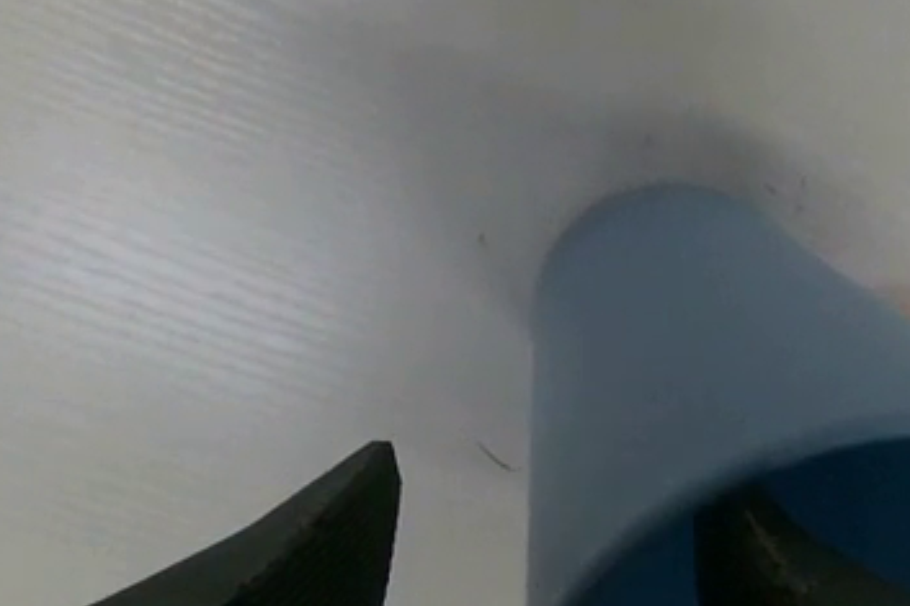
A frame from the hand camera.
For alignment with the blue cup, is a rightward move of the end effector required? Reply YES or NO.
YES
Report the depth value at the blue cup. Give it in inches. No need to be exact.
~6 inches
